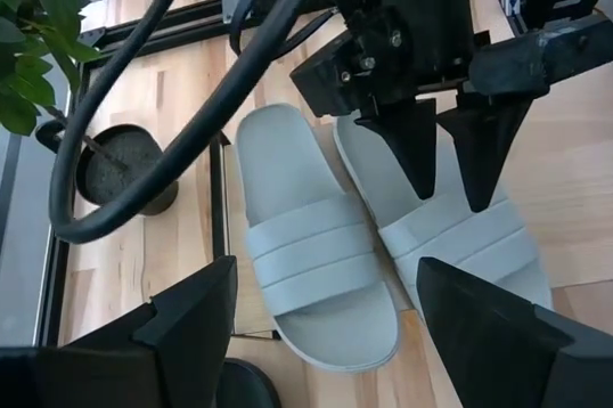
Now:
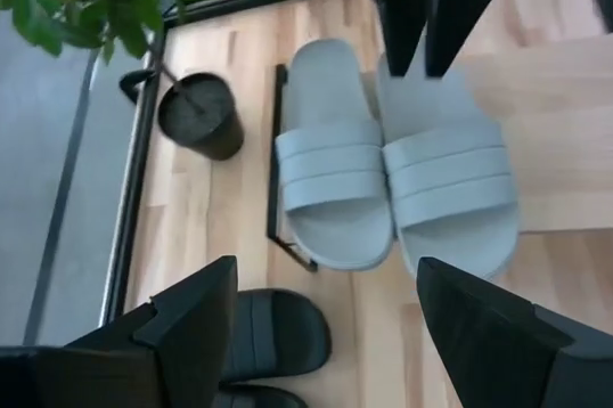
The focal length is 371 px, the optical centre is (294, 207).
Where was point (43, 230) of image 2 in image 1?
out of view
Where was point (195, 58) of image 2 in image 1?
[121, 102]
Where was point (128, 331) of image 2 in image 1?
on the gripper
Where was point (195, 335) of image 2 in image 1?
on the gripper
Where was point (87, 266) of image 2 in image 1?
[29, 317]
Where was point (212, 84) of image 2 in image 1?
[136, 136]
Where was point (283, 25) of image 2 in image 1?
[213, 63]
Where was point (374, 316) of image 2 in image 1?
[327, 376]
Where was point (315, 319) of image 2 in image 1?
[263, 390]
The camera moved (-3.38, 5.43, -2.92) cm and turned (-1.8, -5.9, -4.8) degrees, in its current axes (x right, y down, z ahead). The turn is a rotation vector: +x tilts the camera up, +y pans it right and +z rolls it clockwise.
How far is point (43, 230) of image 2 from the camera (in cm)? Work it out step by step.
Same point in image 1: out of view, so can't triangulate
Depth by eye: about 187.1 cm
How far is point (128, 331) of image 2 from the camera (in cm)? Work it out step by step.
Same point in image 1: it moves with the camera, so can't triangulate
Depth by eye: about 6.3 cm
